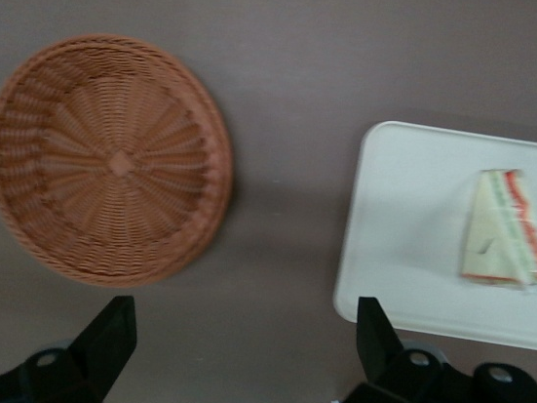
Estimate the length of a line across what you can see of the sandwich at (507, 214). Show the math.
Physical size ≈ 13.5 cm
Edges: (507, 171), (507, 284)
Size in the image = 284 - 171 = 113 px
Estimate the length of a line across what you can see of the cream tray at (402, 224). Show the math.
Physical size ≈ 26.8 cm
Edges: (458, 337), (489, 135)
Size in the image = sqrt((489 - 458)^2 + (337 - 135)^2) = 204 px
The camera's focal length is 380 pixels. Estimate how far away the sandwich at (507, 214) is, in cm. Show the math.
Distance = focal length * physical size / size in the image = 380 * 13.5 / 113 = 45.4 cm
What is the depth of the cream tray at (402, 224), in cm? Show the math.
Distance = focal length * physical size / size in the image = 380 * 26.8 / 204 = 49.9 cm
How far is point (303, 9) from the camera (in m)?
0.452
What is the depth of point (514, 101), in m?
0.457
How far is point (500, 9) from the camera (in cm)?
44.3
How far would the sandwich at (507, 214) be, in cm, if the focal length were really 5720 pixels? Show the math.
Distance = focal length * physical size / size in the image = 5720 * 13.5 / 113 = 683.4 cm
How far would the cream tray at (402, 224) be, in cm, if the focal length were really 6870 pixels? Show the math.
Distance = focal length * physical size / size in the image = 6870 * 26.8 / 204 = 902.5 cm
